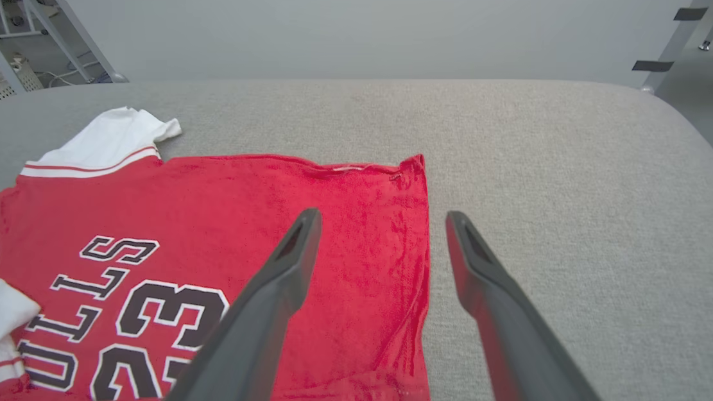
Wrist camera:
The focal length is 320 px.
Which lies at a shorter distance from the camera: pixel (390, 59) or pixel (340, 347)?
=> pixel (340, 347)
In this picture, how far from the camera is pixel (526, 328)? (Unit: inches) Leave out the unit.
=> 2.6
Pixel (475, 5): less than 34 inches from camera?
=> Yes
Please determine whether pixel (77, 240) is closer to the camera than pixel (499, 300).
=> No
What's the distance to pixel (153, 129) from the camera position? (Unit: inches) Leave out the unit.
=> 14.2
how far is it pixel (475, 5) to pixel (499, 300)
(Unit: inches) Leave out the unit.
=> 22.9
